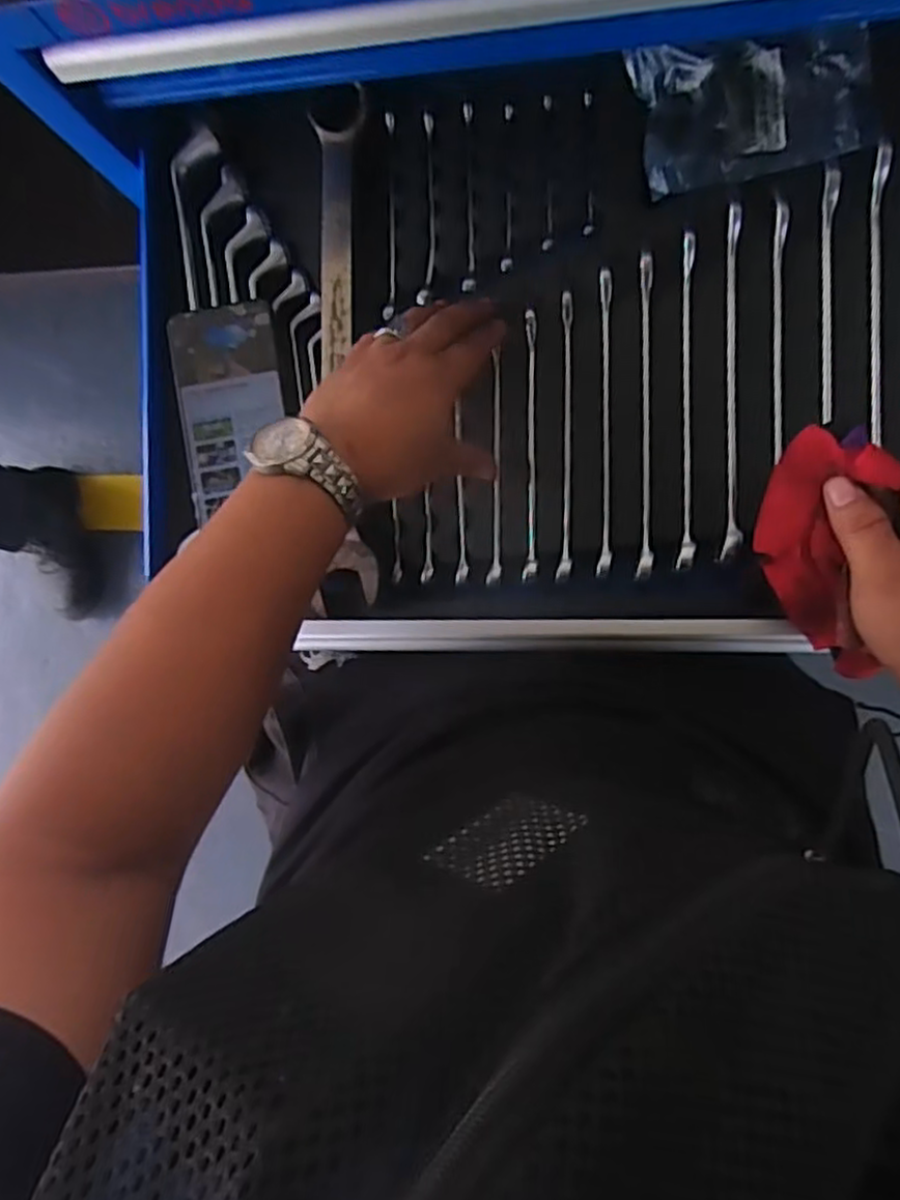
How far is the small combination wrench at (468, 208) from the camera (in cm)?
49.5
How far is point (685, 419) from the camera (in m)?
0.464
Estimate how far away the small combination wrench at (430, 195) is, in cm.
49.8
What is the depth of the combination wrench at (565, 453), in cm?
48.2
